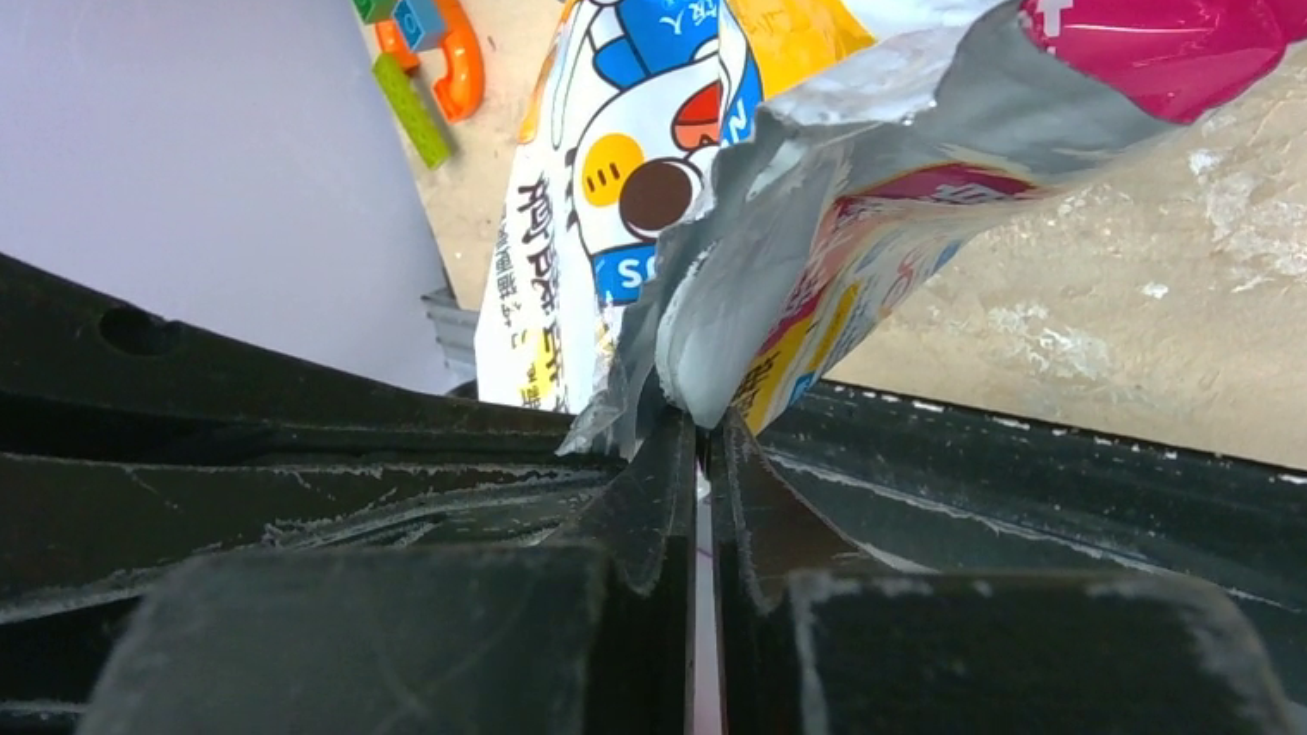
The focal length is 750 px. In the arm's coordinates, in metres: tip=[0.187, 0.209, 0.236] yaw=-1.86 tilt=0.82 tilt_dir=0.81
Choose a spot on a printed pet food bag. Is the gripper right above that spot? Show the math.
Printed pet food bag: at (848, 133)
Going straight down, the gripper lands at: (1107, 206)
Gap right in the image ≈ 0.032 m (as if seen from straight overhead; perspective puts the point's pixel left of the landing spot)
Gap up in the image ≈ 0.071 m
Image right, in the arm's axes = (cos(yaw), sin(yaw)) = (cos(-1.86), sin(-1.86)) = (-0.285, -0.958)
Image up, in the arm's axes = (-sin(yaw), cos(yaw)) = (0.958, -0.285)
Move = gap right × image right + gap up × image up = 0.032 × (-0.285, -0.958) + 0.071 × (0.958, -0.285) = (0.059, -0.051) m
Target = tip + move = (0.187, 0.209) + (0.059, -0.051) = (0.246, 0.158) m
Distance to move = √(0.059² + (-0.051)²) = 0.078 m
Lined up (within 0.02 m)? 0.078 ≥ 0.02, so no
